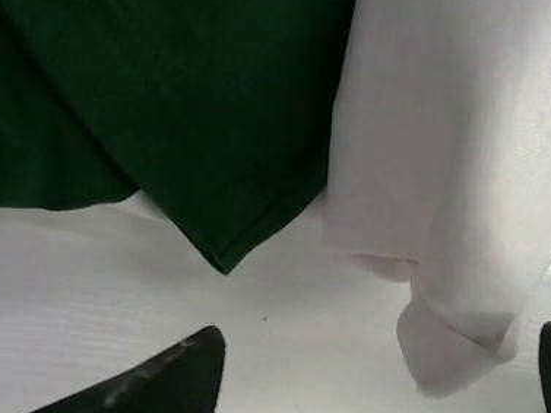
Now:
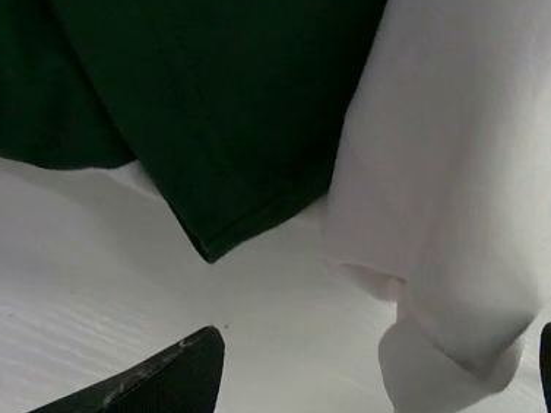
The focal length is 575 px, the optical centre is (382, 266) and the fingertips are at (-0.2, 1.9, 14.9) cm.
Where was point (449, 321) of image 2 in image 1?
[457, 304]
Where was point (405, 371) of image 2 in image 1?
[423, 349]
